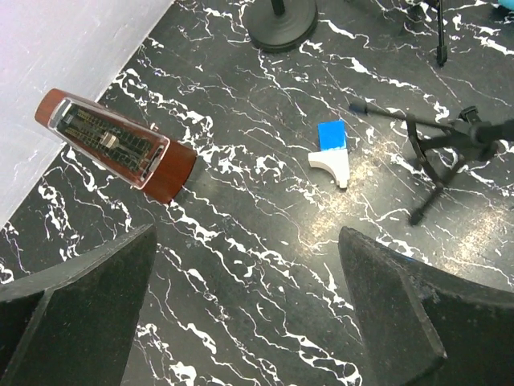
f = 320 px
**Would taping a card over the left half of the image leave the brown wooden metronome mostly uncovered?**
No

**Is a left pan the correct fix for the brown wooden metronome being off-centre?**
Yes

